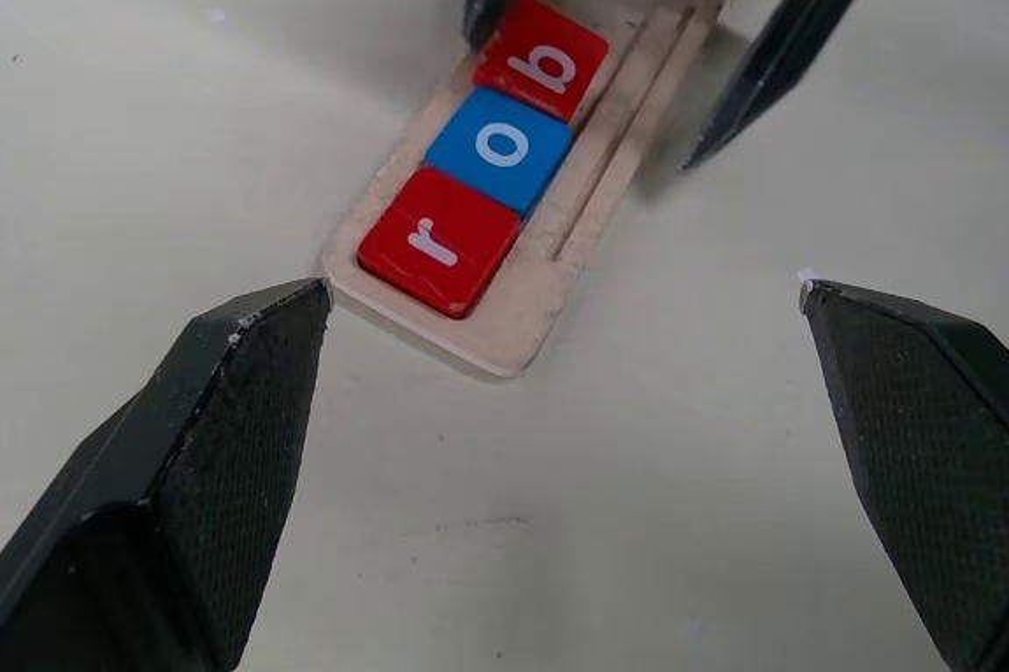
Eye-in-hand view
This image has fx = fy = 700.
In reality, the block near x=499, y=144 is 1.2 in wide.
